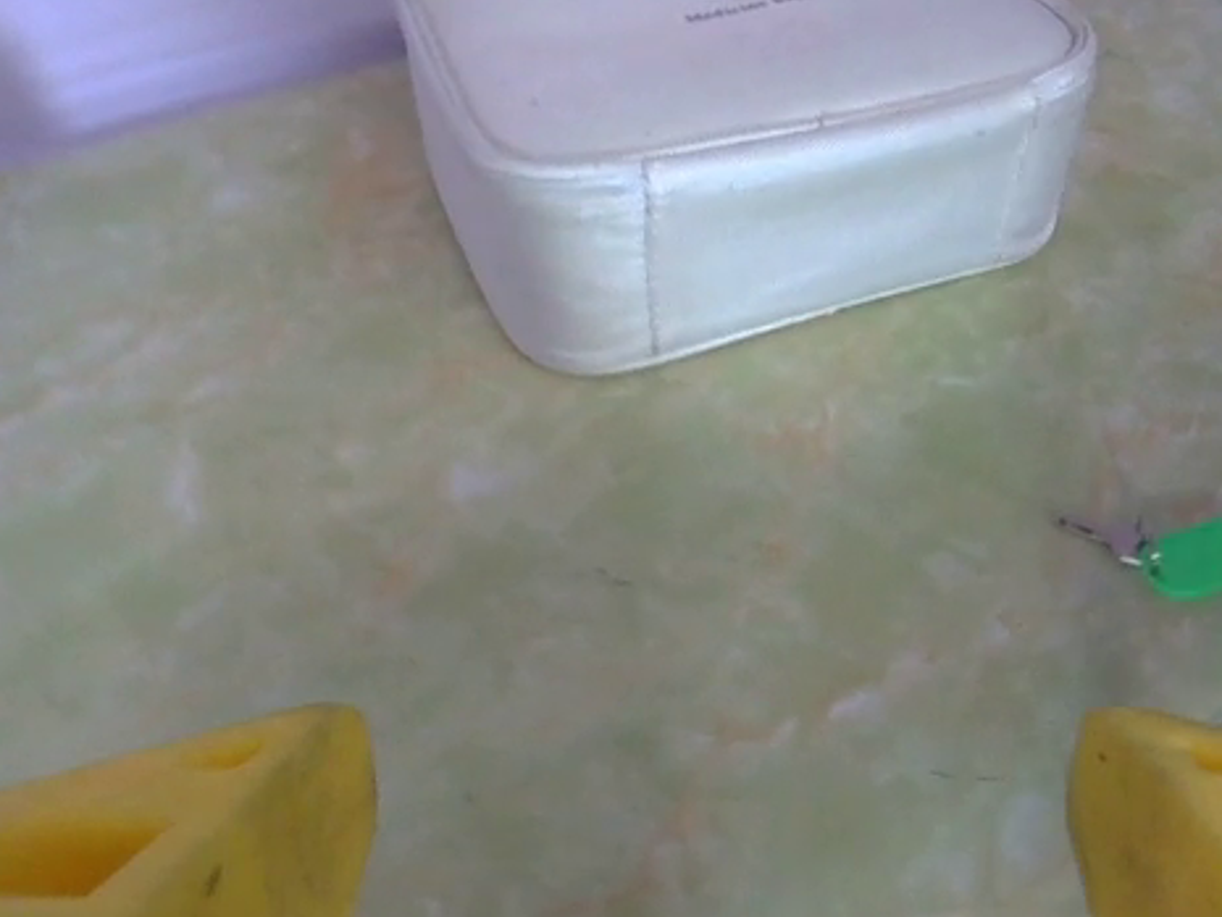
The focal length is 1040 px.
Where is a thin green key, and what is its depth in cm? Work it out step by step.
Position in the image: (1212, 555)
Endpoints: (1196, 526), (1216, 592)
Size in pixels = √((1216 - 1196)² + (592 - 526)²) = 69 px
Actual size ≈ 2.2 cm
Depth = focal length · actual size / size in pixels = 1040 · 2.2 / 69 = 33.2 cm
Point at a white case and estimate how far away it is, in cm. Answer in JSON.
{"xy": [726, 109], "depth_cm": 36.2}
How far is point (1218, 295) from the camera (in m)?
0.434
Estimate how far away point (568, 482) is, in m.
0.358
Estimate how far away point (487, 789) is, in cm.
28.1
